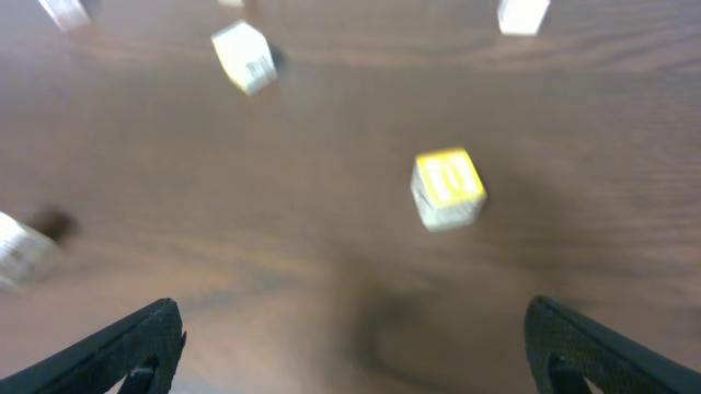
Q1. What's the fingertip-to-target distance if the target is the block near (239, 42) in meters? Reply in plain English.
A1. From the fingertips, the distance to the block near (239, 42) comes to 0.241 metres.

Q2. How far laterally do the gripper fingers have to travel to be aligned with the cube near (517, 20) in meters? Reply in plain English.
A2. The left/right displacement of the cube near (517, 20) relative to the tool tip is 0.141 metres to the right.

Q3. Looking at this photo, what's the depth of the cube near (517, 20) in meters? Reply in plain English.
A3. The cube near (517, 20) appears at a camera distance of 0.295 metres.

